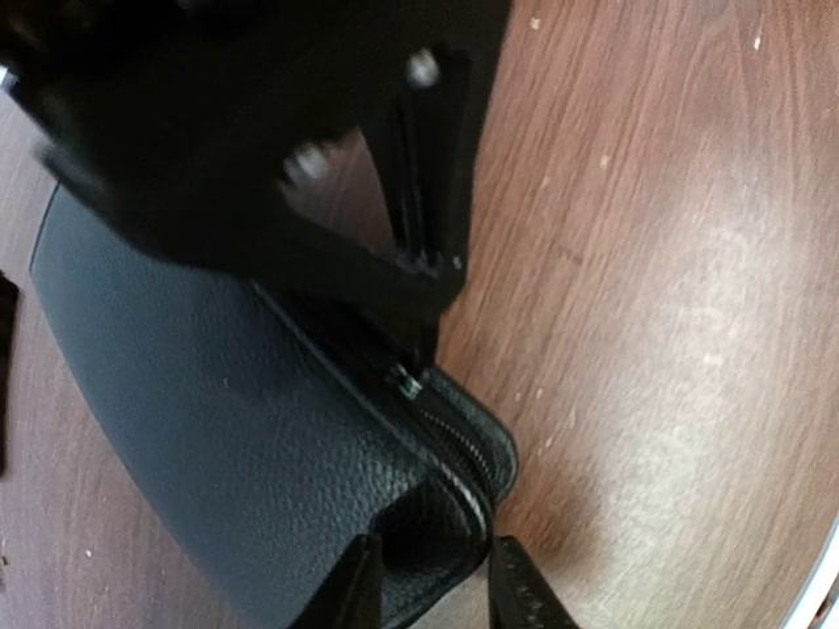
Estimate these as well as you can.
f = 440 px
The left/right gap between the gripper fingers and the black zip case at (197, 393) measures 7 cm to the left.
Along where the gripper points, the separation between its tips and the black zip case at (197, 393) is 4 cm.
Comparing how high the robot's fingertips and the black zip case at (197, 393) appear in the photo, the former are lower.
